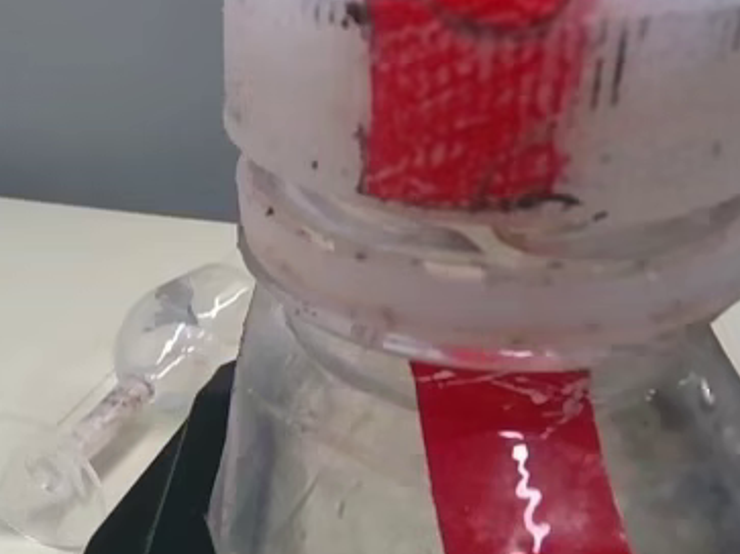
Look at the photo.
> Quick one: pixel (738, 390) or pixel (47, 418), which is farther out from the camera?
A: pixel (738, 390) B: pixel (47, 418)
B
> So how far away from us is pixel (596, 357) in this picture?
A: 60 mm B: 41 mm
A
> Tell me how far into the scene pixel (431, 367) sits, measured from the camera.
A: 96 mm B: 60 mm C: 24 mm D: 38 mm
B
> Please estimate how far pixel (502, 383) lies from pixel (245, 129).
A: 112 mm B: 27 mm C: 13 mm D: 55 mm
B
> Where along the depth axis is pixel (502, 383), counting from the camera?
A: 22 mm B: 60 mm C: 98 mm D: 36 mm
B
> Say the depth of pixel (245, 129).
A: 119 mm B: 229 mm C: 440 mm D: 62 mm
D
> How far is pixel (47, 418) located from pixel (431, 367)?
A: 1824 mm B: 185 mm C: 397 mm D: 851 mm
C
